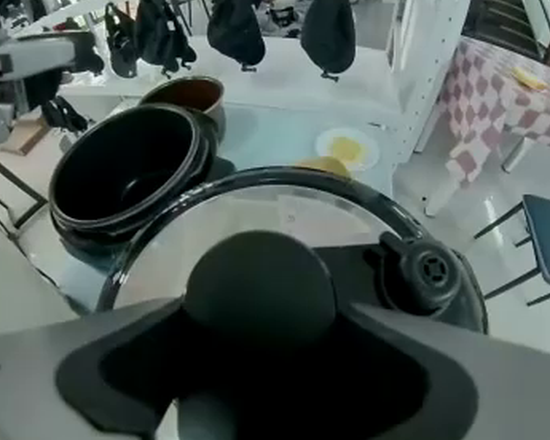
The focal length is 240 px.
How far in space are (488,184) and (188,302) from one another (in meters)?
1.84

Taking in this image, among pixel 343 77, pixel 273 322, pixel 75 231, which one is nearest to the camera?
pixel 273 322

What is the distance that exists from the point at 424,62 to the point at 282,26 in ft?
6.61

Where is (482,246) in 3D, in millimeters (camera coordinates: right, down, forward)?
(1103, 170, 1069)

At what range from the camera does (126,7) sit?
545 millimetres

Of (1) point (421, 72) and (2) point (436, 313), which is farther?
(1) point (421, 72)

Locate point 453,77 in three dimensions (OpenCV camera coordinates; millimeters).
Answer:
(855, -644, 861)

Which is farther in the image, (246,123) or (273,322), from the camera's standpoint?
(246,123)

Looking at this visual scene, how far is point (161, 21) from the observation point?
0.53m

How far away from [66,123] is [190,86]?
3.840ft

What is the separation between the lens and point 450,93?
0.91 m

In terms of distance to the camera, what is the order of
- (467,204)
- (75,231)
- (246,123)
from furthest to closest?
(467,204) > (246,123) > (75,231)

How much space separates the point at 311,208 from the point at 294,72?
87.4cm

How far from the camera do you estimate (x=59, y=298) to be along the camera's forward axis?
1.225ft

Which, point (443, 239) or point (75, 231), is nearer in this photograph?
point (75, 231)

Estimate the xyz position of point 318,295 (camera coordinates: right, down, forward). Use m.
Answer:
(0.017, 0.031, 0.096)

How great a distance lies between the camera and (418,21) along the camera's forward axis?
0.69m

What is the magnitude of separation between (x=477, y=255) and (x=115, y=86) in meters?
1.92

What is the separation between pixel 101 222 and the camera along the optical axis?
0.22 metres

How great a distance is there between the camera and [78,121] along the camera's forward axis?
44.18 inches

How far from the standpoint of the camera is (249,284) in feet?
0.31

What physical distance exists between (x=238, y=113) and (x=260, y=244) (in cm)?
63.6

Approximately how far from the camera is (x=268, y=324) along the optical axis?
0.09 m
